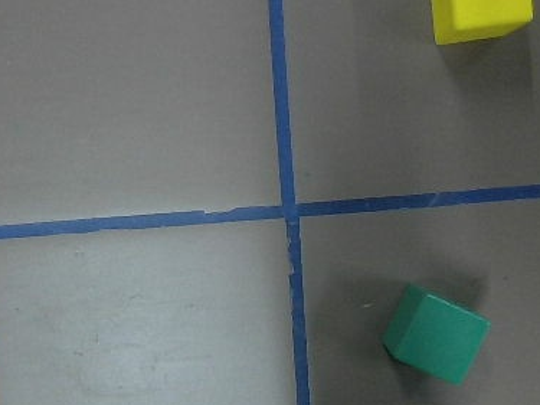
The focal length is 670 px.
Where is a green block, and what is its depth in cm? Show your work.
Location: (434, 333)
Edges: (395, 316), (475, 355)
Size in pixels = sqrt((475 - 395)^2 + (355 - 316)^2) = 89 px
Actual size ≈ 5.9 cm
Distance from the camera = focal length * actual size / size in pixels = 670 * 5.9 / 89 = 44.4 cm
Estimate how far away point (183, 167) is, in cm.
48.4
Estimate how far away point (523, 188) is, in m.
0.483
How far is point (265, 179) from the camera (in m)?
0.485
